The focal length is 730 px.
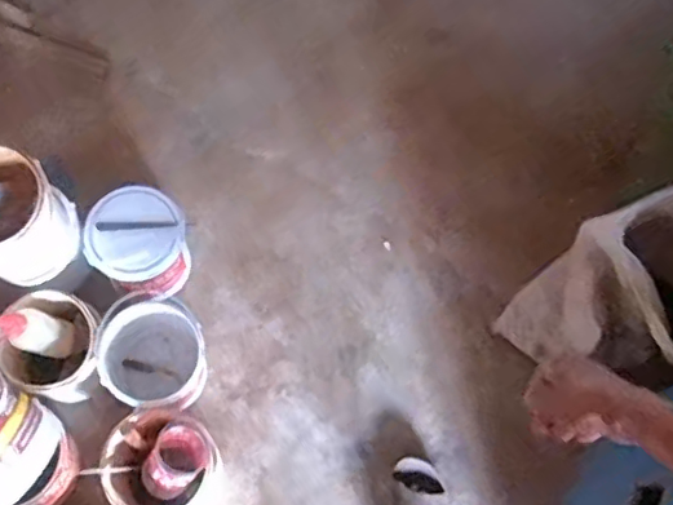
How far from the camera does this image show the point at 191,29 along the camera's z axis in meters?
1.592

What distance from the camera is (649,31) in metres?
1.646

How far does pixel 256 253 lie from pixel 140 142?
1.206 feet

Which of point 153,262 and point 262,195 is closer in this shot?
point 153,262

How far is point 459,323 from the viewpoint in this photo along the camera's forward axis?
1.480 metres

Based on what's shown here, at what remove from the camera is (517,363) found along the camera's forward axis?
143.4 centimetres

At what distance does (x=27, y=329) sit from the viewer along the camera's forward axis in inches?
47.86

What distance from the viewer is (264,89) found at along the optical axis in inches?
61.26

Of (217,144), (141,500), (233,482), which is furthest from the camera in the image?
(217,144)

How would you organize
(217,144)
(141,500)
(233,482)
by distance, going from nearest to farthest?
(141,500)
(233,482)
(217,144)

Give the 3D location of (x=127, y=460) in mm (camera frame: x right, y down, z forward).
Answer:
(-345, 343, 1191)

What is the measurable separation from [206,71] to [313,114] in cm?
26.4

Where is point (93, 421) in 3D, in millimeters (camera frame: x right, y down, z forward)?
(-470, 328, 1390)

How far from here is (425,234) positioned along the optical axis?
1534mm

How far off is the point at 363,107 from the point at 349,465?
734 millimetres

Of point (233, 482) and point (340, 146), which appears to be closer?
point (233, 482)

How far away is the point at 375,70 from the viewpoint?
1.596m

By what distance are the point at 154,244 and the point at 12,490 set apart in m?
0.462

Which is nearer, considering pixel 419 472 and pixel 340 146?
pixel 419 472

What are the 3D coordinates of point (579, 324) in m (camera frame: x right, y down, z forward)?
(0.413, 0.123, 1.291)

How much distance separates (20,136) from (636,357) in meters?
1.285

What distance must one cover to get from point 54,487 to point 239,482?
0.326 meters

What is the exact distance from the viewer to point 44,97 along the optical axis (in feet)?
5.110
